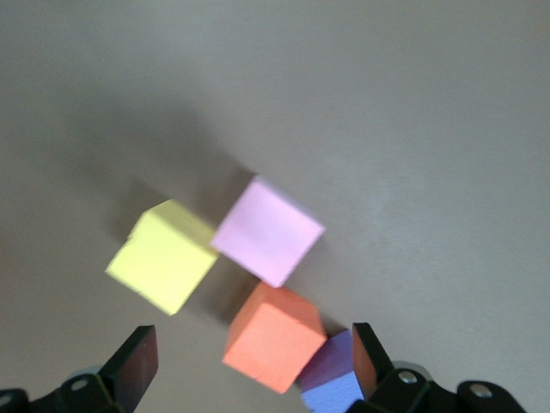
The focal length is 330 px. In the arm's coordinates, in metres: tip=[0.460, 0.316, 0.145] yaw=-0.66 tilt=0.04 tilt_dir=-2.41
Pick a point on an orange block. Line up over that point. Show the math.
Orange block: at (275, 335)
Spot straight below the gripper: (262, 267)
Offset right in the picture ≈ 0.009 m
Offset up in the picture ≈ -0.057 m
Picture right, in the arm's axes = (cos(yaw), sin(yaw)) = (cos(-0.66), sin(-0.66)) = (0.790, -0.613)
Picture up, in the arm's axes = (-sin(yaw), cos(yaw)) = (0.613, 0.790)
Move = offset right × picture right + offset up × picture up = 0.009 × (0.790, -0.613) + (-0.057) × (0.613, 0.790) = (-0.028, -0.051) m
Target = tip + move = (0.460, 0.316) + (-0.028, -0.051) = (0.432, 0.265) m
Length of the move = √((-0.028)² + (-0.051)²) = 0.058 m
Lined up already (within 0.02 m)? 0.058 ≥ 0.02, so no
